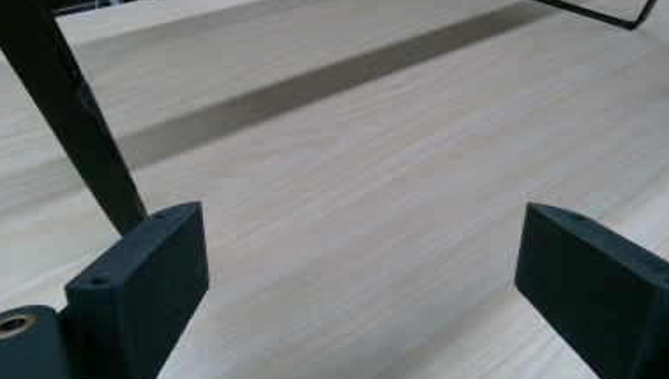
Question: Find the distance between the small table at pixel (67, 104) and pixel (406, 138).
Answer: 21.4 cm

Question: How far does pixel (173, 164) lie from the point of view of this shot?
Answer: 26.7 cm

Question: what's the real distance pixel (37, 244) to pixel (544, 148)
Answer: 33.8 cm

